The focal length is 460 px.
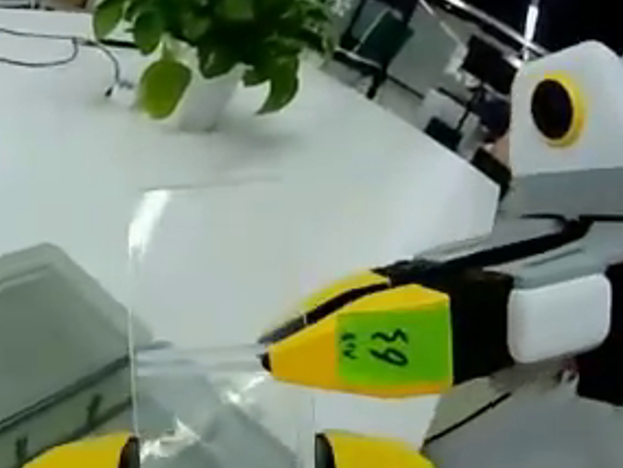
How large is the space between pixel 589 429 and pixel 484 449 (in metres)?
0.089

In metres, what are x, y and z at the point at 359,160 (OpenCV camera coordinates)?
(0.103, -0.151, 0.951)

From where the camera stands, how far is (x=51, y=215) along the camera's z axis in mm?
361

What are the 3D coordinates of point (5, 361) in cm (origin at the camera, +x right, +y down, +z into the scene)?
(-16.6, 7.3, 20.6)

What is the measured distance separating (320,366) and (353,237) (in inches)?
20.04

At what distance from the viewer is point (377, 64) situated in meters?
1.970

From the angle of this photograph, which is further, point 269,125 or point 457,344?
point 269,125

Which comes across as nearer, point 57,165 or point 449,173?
point 57,165

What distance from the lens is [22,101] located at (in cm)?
50.0

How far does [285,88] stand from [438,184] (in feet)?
1.982

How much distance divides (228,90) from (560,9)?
5071 millimetres

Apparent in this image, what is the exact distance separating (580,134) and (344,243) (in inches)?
17.90

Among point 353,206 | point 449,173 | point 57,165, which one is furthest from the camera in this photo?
point 449,173

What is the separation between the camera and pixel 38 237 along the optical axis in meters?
0.331

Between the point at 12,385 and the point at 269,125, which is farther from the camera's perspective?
the point at 269,125

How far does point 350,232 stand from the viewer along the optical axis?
2.058ft

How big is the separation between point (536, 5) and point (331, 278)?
533.9 centimetres

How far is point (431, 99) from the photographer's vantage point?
527.2 cm

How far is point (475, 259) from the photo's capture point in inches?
6.13

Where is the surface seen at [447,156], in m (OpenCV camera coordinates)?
(0.477, -0.264, 1.538)

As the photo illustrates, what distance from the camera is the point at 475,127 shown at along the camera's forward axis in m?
4.844

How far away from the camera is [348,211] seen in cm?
69.2

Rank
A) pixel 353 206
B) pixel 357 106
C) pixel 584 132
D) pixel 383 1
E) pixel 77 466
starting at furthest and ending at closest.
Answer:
pixel 383 1 → pixel 357 106 → pixel 353 206 → pixel 584 132 → pixel 77 466
